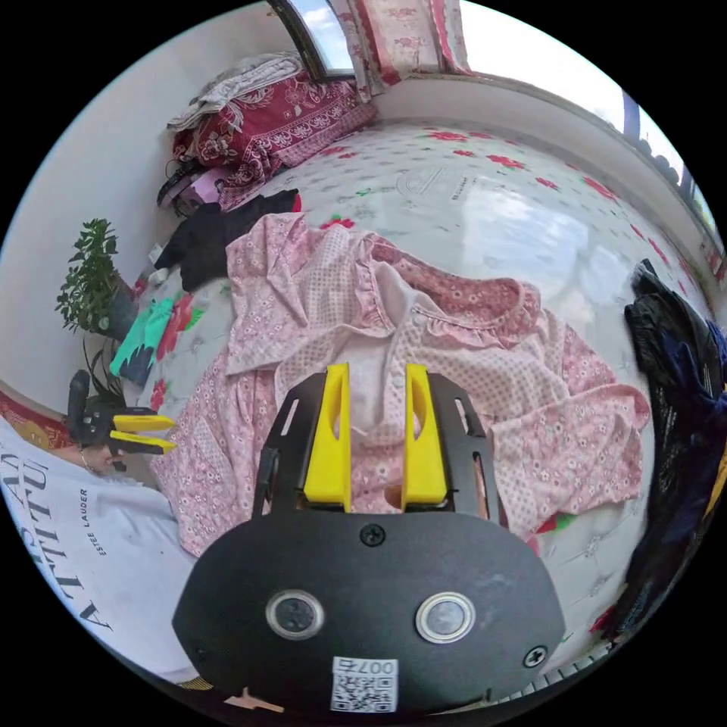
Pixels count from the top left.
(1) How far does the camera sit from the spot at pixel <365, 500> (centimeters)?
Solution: 20.0
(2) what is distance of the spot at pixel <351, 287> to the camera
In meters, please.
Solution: 0.295
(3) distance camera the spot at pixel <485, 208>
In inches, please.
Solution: 13.4
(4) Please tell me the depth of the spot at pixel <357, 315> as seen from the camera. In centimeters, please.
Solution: 28.4
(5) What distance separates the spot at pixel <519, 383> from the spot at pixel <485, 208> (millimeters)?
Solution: 406
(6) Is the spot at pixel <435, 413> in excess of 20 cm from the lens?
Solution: No
